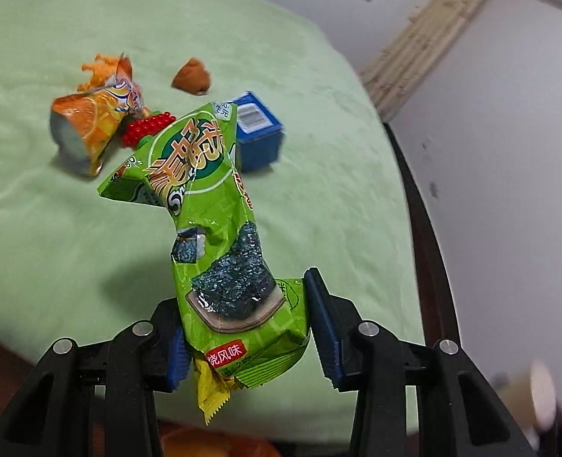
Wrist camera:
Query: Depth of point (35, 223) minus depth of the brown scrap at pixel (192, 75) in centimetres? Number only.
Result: -17.6
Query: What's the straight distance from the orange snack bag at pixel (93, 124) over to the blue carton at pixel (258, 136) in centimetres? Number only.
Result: 15.3
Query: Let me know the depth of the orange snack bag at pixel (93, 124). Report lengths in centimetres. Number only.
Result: 17.3
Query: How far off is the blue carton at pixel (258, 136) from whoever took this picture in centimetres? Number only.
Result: 25.8
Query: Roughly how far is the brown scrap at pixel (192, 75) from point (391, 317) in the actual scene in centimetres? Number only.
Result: 41.3
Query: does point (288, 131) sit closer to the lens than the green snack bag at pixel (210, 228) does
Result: No.
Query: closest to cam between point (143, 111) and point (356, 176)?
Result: point (143, 111)
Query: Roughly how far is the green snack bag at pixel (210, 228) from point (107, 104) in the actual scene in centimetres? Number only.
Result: 18.8
